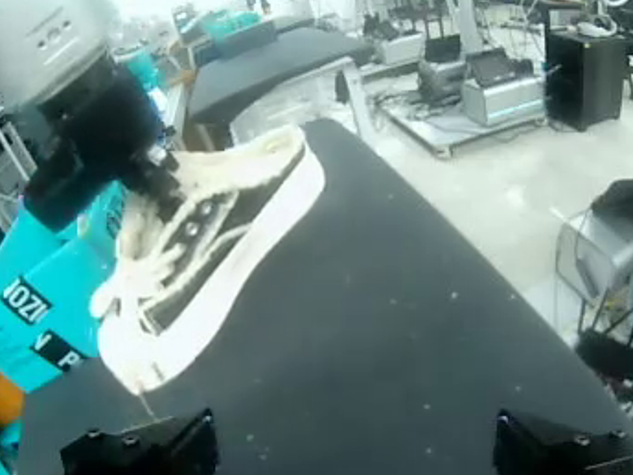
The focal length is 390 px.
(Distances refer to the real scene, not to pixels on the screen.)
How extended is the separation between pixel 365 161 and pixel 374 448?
0.44 meters

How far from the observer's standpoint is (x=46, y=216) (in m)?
0.22

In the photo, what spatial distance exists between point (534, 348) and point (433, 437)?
0.12 metres

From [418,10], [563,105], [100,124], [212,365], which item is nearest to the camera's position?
[100,124]

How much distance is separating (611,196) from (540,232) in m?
0.55

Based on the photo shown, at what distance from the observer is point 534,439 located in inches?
2.94

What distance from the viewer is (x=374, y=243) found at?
45.5cm

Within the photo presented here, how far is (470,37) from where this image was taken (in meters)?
1.87

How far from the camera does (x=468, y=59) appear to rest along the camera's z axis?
5.625 feet

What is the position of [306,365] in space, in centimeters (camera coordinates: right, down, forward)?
(-1.1, 12.1, 35.7)

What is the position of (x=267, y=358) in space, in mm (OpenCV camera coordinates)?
(-51, 120, 378)

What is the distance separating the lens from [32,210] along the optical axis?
8.47 inches

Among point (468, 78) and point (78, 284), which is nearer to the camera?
point (78, 284)

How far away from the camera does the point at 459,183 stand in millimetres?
1703

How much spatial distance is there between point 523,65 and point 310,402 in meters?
2.14

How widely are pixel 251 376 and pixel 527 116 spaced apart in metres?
2.08

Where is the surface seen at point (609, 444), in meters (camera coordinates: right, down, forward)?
(0.068, 0.047, 0.062)

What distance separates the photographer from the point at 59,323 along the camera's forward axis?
0.42 m

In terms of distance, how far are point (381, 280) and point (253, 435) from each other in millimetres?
206

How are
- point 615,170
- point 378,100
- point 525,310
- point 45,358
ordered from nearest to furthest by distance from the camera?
point 525,310 < point 45,358 < point 615,170 < point 378,100

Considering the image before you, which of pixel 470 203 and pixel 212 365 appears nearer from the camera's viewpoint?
pixel 212 365

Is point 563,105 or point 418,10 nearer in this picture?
point 563,105

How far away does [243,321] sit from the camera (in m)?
0.43
